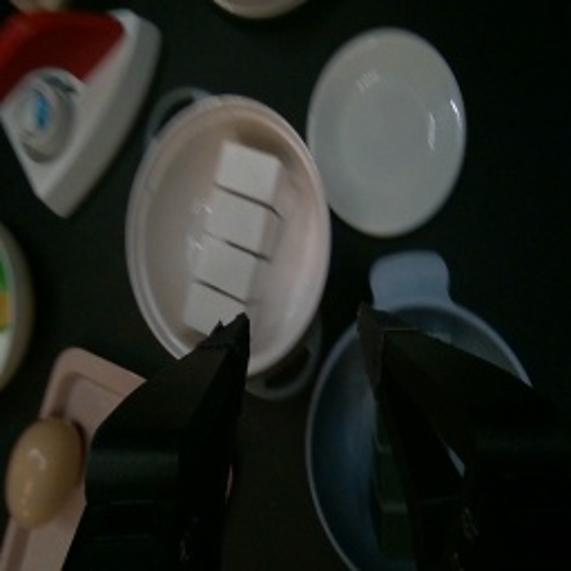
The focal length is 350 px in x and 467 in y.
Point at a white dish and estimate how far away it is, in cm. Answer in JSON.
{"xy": [386, 123], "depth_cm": 24.8}
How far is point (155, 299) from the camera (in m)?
0.220
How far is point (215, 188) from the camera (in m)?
0.234
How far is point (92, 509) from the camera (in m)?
0.072
